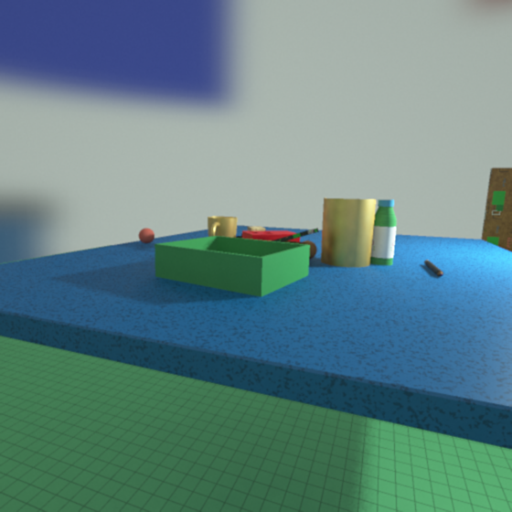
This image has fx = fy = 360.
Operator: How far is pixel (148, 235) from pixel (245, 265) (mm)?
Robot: approximately 507 mm
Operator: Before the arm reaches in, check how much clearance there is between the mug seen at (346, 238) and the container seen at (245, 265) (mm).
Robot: approximately 110 mm
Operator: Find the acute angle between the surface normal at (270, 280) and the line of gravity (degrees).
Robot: approximately 90°
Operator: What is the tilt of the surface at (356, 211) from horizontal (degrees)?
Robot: approximately 90°
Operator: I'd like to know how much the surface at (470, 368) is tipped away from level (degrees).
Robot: approximately 0°
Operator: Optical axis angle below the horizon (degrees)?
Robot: approximately 10°
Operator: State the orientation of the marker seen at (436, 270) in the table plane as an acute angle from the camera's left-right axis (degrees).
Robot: approximately 75°
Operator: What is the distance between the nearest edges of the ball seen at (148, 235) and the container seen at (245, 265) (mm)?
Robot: approximately 290 mm
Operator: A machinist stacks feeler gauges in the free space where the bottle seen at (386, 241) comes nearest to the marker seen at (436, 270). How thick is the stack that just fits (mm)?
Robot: approximately 62 mm
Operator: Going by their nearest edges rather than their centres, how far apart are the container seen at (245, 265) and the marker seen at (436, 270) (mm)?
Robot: approximately 225 mm
